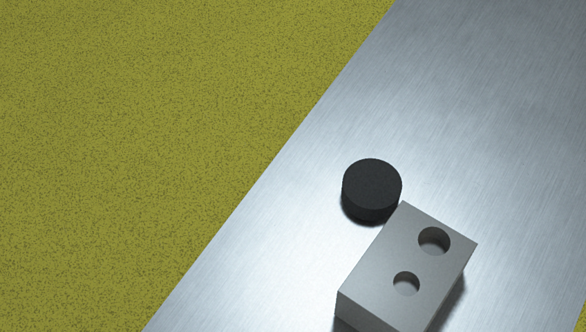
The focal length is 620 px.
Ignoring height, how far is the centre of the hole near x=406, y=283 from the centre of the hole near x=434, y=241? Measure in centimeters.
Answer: around 4.0 cm
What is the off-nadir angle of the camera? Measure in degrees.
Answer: around 33°
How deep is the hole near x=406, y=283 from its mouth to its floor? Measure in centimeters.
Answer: around 1.0 cm
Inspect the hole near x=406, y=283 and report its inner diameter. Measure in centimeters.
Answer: around 1.9 cm
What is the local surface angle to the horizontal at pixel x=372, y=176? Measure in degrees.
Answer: around 0°
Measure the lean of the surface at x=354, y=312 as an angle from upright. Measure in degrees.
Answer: around 0°
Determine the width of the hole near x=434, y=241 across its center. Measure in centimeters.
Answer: around 2.4 cm
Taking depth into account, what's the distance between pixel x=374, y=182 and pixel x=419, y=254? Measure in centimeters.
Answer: around 8.6 cm
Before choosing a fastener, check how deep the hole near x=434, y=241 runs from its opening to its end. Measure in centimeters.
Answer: around 1.7 cm
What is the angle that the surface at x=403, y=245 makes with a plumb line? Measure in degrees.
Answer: around 90°
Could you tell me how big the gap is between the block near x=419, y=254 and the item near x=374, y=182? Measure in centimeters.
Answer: around 1.1 cm
